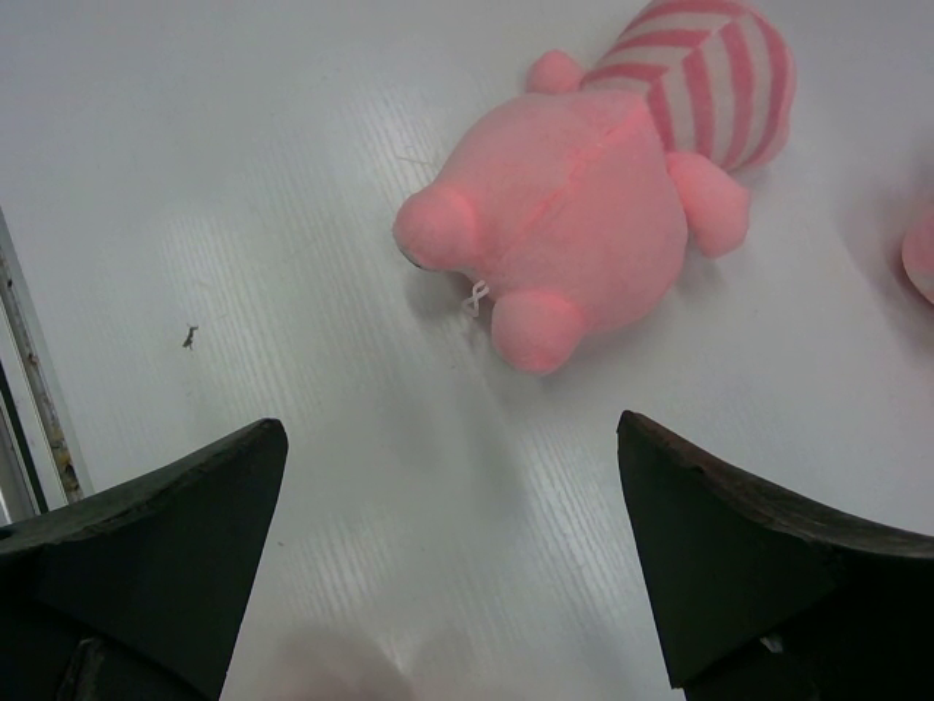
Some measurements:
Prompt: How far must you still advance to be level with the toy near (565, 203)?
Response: 4.4 inches.

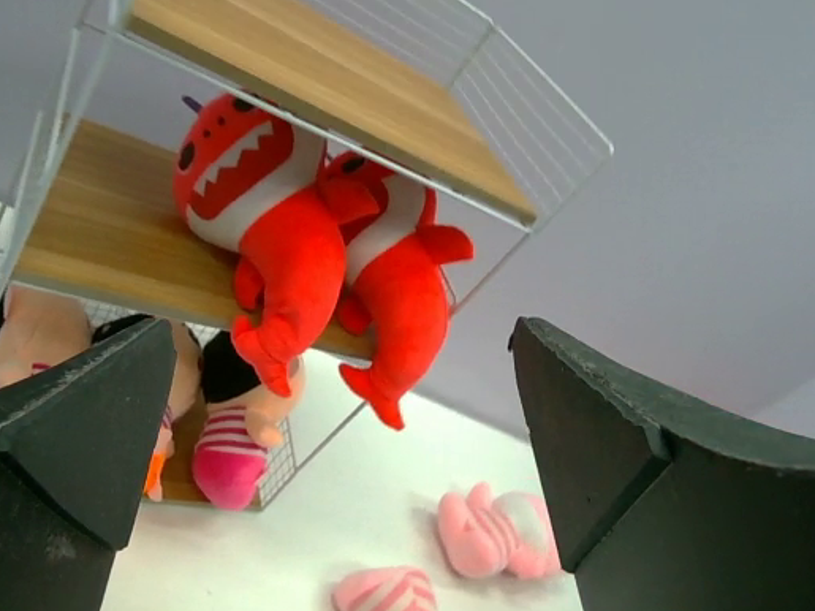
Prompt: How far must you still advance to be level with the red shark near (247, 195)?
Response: 8.1 inches.

